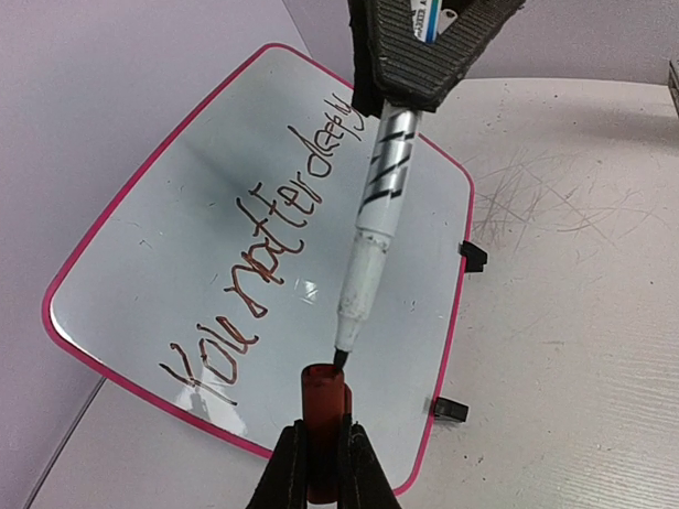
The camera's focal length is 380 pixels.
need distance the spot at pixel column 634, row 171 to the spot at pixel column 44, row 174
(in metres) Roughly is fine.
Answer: Roughly 0.78 metres.
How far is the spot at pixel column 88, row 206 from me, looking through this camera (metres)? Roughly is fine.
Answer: Roughly 0.49 metres.
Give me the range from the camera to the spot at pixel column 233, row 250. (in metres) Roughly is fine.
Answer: Roughly 0.24 metres.
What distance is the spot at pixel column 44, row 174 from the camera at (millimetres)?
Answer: Roughly 419 millimetres.
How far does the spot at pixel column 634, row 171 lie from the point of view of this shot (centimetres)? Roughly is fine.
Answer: Roughly 35 centimetres.
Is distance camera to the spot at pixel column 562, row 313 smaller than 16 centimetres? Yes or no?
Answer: No.
